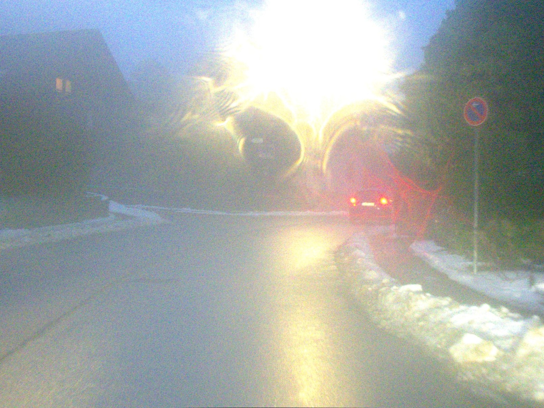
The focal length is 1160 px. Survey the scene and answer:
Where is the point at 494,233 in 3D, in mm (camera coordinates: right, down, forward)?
(3379, 439, 17698)

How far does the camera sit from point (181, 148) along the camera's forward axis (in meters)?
55.1

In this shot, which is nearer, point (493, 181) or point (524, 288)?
point (524, 288)

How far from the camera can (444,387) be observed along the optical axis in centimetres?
893

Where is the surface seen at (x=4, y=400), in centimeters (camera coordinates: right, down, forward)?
(-185, 135, 806)

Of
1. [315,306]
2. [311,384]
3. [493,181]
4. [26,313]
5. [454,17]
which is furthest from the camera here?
[454,17]

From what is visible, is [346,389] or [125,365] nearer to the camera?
[346,389]

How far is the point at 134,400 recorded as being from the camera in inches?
326

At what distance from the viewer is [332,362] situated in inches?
395

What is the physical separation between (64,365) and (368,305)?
224 inches

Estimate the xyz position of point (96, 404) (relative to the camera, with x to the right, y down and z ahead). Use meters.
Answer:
(-1.22, 1.38, 8.05)

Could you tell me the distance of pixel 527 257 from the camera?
17841 mm

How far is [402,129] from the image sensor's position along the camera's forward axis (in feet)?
94.3

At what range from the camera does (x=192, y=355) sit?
10042 millimetres

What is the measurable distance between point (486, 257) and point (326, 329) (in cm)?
600

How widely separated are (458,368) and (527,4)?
62.5 ft

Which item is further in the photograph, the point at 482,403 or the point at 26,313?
the point at 26,313

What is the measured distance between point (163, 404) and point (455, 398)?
7.09 feet

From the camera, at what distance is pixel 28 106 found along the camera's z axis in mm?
32359

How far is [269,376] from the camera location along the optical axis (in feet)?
30.1

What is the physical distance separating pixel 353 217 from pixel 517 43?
21336 mm

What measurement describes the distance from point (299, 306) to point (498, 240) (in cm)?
470

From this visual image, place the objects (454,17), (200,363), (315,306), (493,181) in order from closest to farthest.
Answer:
(200,363) < (315,306) < (493,181) < (454,17)
